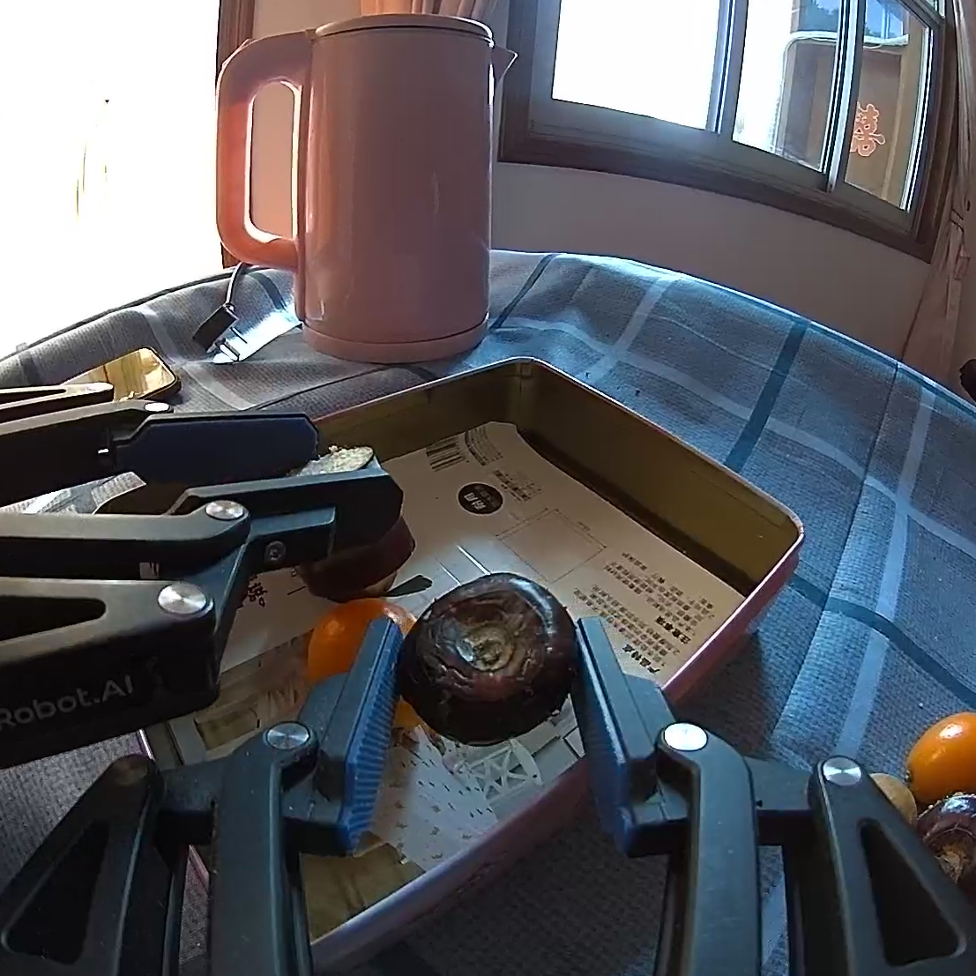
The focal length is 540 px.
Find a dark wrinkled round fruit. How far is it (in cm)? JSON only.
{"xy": [491, 655], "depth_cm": 10.4}
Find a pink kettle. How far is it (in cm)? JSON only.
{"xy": [393, 93], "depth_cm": 24.8}
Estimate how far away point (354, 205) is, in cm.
29.1
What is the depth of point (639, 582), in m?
0.198
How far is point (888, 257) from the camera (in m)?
1.389
